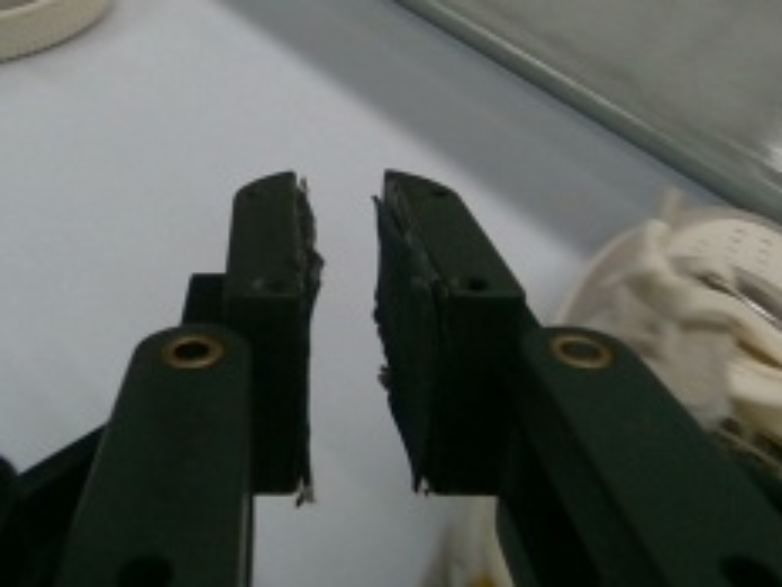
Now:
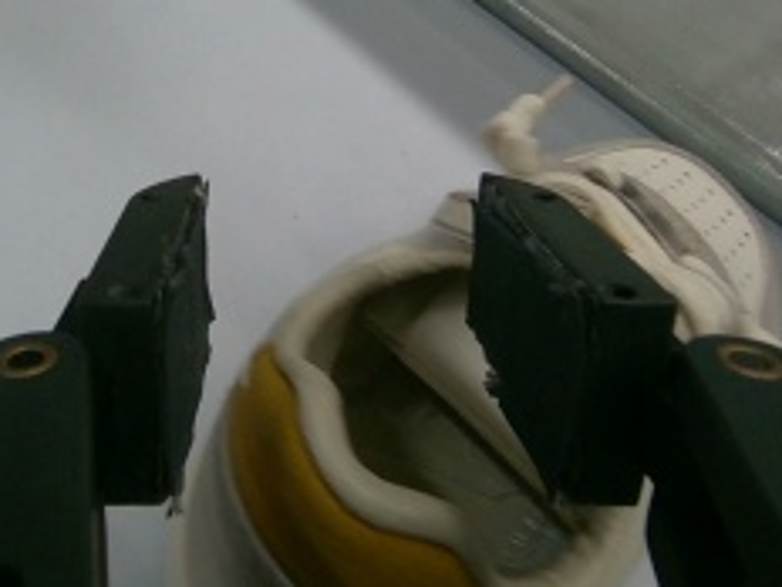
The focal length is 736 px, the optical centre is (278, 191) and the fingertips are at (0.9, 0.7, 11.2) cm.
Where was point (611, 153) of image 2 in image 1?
[689, 229]
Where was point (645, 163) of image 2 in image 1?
[725, 237]
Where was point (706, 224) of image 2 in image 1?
out of view
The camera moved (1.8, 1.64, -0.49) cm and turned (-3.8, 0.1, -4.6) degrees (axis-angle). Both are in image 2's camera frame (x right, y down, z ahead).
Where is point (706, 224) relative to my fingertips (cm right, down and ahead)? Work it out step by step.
Match in image 1: out of view, so can't triangulate
Depth by eye ≈ 15.9 cm
Right of the camera = (x - centre x) * depth / focal length = (706 - 278) * 15.9 / 736 = 9.2 cm
Down from the camera = (y - centre y) * depth / focal length = (224 - 191) * 15.9 / 736 = 0.7 cm
From the fingertips = (right, down, depth) - fingertips = (9.2, 0.7, 15.9) - (0.9, 0.7, 11.2) = (8.3, 0.0, 4.7) cm
Would the fingertips close on that exact spot? no
